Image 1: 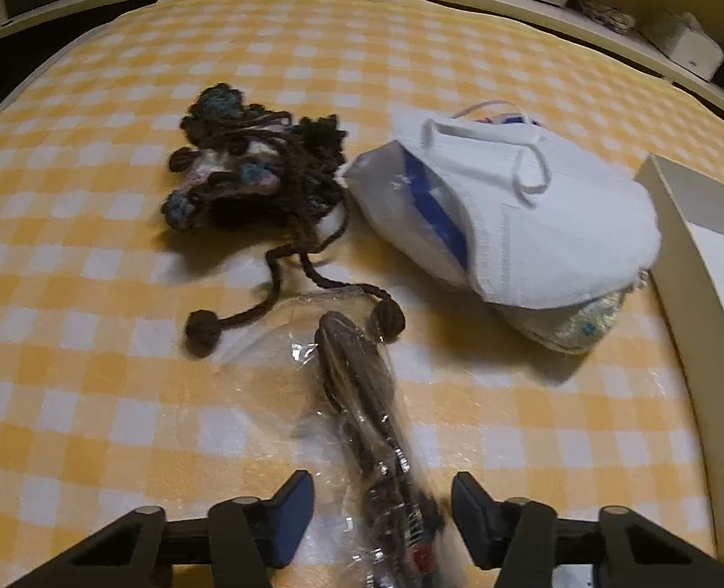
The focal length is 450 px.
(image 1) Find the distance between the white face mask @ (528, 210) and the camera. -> 18.7 cm
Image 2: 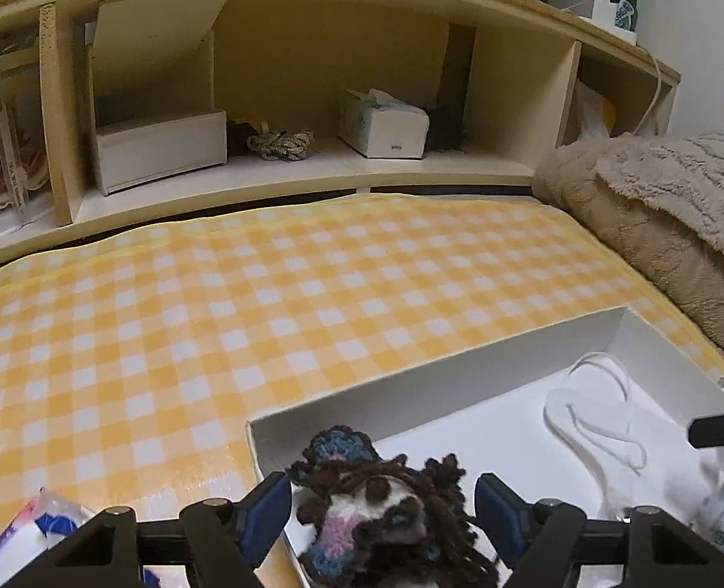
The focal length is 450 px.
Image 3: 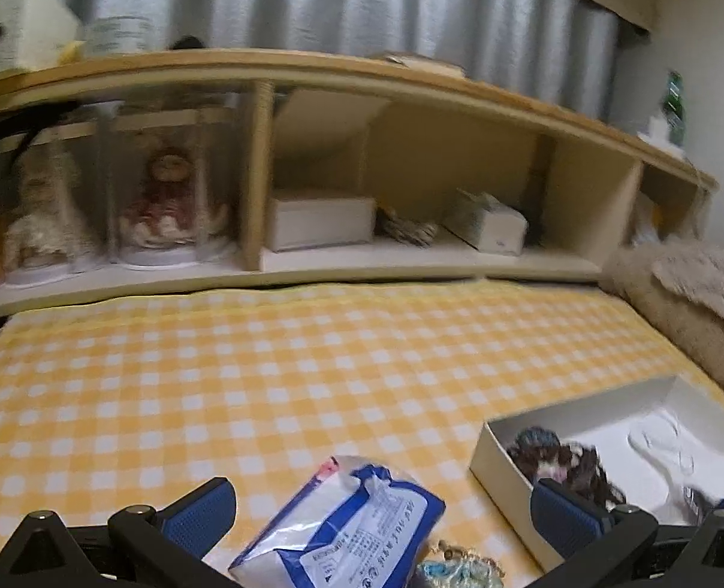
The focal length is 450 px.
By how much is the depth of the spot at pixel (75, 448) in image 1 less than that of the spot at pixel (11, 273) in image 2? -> 20.8 cm
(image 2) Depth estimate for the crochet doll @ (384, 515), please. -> 16.1 cm
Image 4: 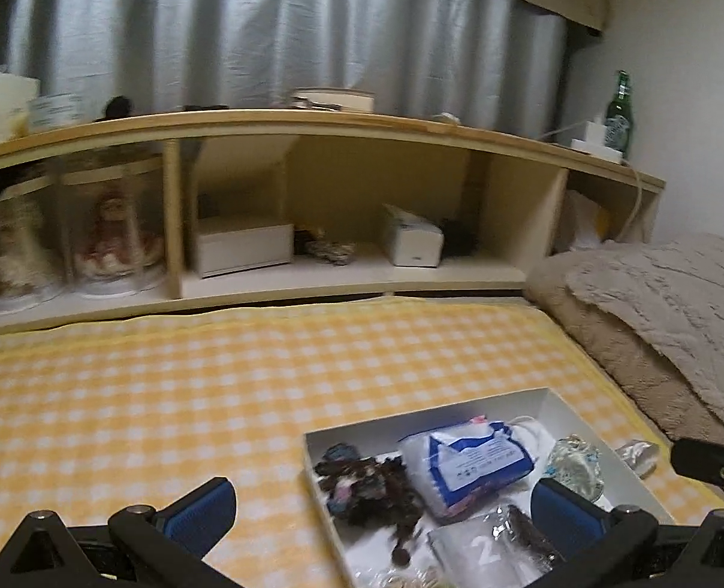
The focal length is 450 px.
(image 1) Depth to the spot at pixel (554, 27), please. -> 48.2 cm
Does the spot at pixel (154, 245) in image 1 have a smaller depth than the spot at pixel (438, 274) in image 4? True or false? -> True
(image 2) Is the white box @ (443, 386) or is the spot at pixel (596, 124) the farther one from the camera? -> The spot at pixel (596, 124)
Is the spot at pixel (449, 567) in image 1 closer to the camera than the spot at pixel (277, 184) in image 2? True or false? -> True
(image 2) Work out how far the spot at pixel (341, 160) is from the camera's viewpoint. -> 60.5 cm
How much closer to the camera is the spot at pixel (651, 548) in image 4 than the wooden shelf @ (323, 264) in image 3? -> 55.3 cm
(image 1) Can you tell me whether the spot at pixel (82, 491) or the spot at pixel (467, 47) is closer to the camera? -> The spot at pixel (82, 491)
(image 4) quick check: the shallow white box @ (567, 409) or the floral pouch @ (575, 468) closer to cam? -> The floral pouch
